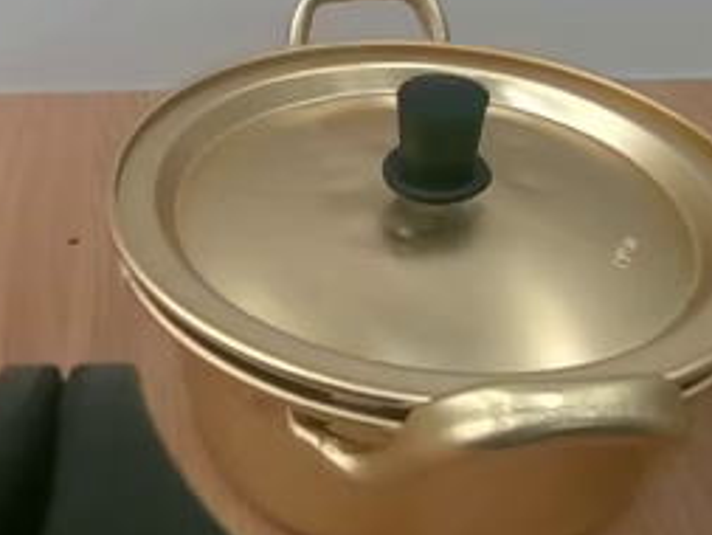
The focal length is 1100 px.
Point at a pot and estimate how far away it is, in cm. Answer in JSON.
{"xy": [451, 277], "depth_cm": 25.8}
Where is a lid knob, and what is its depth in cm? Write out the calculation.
Pixel: (434, 167)
Edge pixels: (437, 74), (437, 204)
Span in pixels = 204 - 74 = 130 px
Physical span ≈ 3.3 cm
Distance from the camera = focal length · physical span / span in pixels = 1100 · 3.3 / 130 = 27.9 cm
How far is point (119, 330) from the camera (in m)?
0.35
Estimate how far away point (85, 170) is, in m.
0.44
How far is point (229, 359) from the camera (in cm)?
24.2
